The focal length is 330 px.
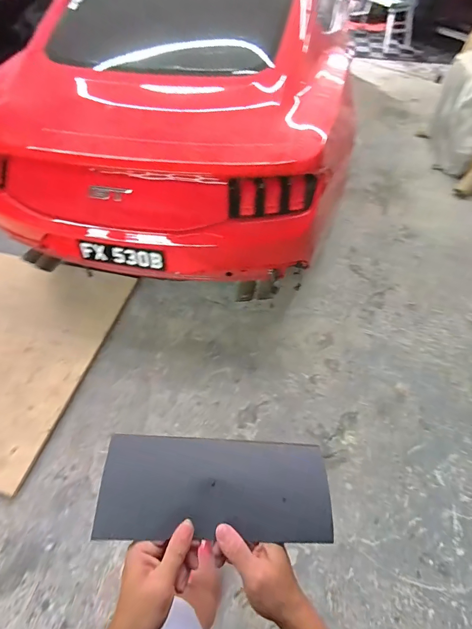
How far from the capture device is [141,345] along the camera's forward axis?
1.828 meters

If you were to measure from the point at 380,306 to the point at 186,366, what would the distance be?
1.243 metres

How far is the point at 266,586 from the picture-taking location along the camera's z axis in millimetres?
354

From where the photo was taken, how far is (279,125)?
51.52 inches

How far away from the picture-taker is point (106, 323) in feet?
6.119

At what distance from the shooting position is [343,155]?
186.3 cm

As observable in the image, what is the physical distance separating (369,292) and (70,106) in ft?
6.680

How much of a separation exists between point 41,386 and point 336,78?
78.88 inches

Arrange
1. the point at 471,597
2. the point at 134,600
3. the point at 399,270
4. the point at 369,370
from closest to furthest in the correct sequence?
the point at 134,600 → the point at 471,597 → the point at 369,370 → the point at 399,270

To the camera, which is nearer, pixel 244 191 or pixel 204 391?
pixel 244 191

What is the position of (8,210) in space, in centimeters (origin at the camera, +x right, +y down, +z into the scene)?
(-107.2, -48.9, 155.7)

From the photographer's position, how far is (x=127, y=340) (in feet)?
6.004

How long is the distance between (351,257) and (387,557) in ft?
5.278

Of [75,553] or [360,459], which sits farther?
[360,459]

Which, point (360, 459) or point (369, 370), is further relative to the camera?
point (369, 370)

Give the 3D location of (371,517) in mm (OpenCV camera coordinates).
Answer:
(543, 812, 1321)

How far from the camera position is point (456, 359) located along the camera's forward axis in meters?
1.752

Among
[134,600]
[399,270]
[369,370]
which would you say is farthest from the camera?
[399,270]

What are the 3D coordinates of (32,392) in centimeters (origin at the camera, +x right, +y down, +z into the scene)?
(-98.8, 38.0, 160.3)

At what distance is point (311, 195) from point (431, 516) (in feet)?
4.482

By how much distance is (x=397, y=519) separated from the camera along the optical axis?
4.329 feet

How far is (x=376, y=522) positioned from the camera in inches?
51.60

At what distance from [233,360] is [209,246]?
66.9 cm
